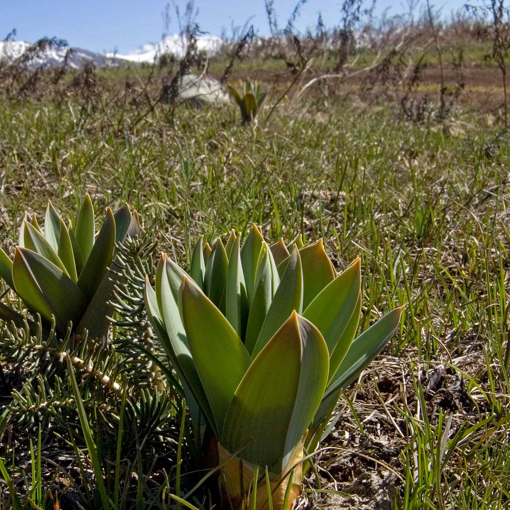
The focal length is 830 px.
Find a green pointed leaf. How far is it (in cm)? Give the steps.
Location: (178, 331)
Edges: (162, 254), (212, 428)
Apparent span = √((212 − 162)² + (428 − 254)²) = 181 px
Physical span ≈ 13.0 cm
Depth = focal length × physical span ÷ apparent span = 830 × 13.0 ÷ 181 = 59.6 cm
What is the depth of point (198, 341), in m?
0.554
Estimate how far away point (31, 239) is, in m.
0.716
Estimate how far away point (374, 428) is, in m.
0.740
